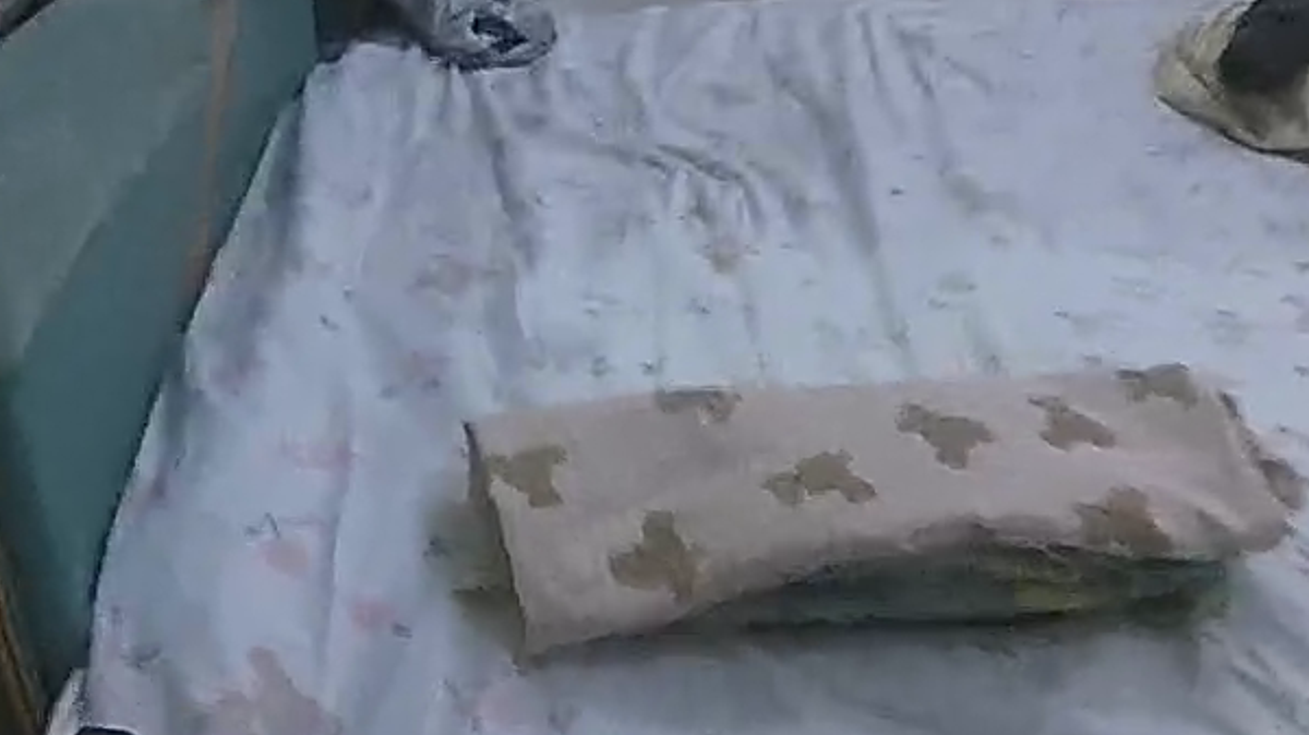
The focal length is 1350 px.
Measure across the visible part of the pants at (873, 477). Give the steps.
Real size ≈ 10.8 cm
Edge pixels: (866, 384), (885, 630)
Size in the image = √((885 − 866)² + (630 − 384)²) = 247 px
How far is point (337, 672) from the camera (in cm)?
50.8
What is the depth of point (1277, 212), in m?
1.00
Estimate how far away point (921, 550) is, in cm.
52.3
